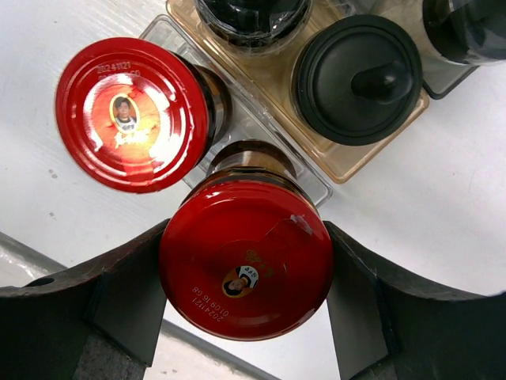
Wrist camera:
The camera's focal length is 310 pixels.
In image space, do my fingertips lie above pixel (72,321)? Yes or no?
Yes.

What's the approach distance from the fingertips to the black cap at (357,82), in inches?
1.6

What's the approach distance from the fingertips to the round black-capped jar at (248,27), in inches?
2.3

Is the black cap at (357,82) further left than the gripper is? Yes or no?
No.

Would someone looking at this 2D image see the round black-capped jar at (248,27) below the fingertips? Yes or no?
No.

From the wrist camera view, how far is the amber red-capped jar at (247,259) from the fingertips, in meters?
0.039

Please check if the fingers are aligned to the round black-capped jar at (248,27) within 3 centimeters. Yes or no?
No.

